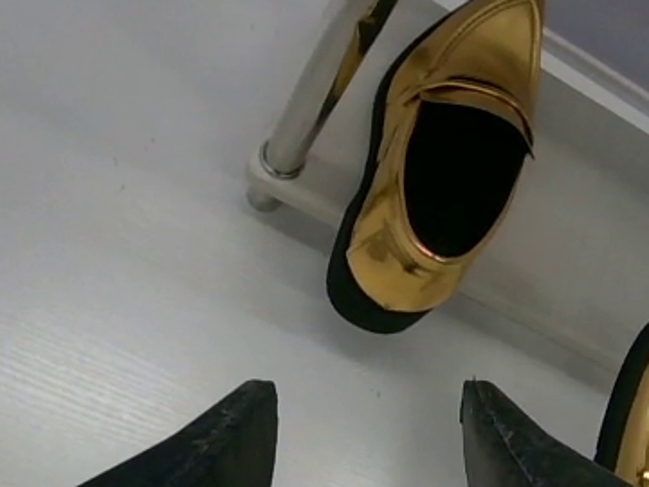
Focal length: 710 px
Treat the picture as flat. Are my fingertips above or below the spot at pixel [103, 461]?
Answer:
above
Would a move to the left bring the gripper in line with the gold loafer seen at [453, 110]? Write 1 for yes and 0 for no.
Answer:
0
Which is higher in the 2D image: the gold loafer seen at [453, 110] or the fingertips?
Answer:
the gold loafer seen at [453, 110]
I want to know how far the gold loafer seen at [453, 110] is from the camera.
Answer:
approximately 43.0 cm
